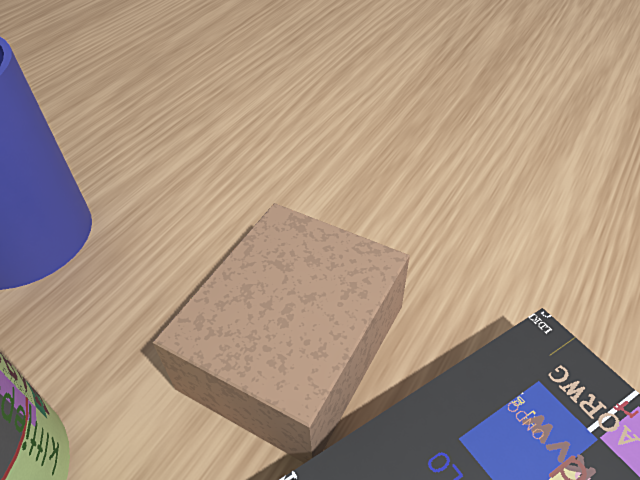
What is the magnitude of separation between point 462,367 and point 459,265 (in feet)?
0.246

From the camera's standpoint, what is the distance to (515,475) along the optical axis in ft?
0.571

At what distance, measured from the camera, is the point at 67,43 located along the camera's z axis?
1.400ft

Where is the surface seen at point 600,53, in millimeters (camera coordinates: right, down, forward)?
(208, -139, 397)

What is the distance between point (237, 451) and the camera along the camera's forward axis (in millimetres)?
206

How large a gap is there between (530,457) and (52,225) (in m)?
0.227

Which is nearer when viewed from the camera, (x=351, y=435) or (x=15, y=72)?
(x=351, y=435)

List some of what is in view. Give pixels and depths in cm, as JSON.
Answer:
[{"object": "box", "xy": [286, 329], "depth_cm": 19.7}]

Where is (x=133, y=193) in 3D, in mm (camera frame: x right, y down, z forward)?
(-107, -27, 306)

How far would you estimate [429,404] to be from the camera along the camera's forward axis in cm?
19.1

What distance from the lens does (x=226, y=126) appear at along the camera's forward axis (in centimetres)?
34.7

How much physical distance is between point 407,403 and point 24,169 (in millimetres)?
187

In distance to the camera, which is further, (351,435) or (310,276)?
(310,276)

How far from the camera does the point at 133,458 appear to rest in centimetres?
20.5

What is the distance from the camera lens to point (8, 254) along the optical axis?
247mm

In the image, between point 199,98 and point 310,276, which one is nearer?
point 310,276

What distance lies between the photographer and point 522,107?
0.353m

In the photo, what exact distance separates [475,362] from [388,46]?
28.6cm
